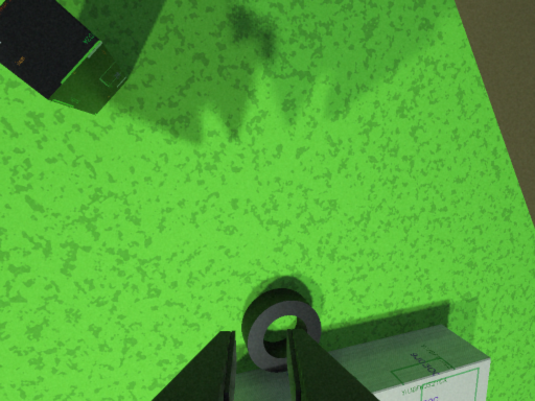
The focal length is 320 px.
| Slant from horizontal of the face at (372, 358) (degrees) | 90 deg |
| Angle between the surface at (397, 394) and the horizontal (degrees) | 0 deg |
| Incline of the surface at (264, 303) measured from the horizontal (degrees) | 89 deg |
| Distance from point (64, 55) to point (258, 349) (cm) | 19.3 cm |
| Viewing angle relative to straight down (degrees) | 20 deg |
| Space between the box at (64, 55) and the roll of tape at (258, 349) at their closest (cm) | 15.4 cm |
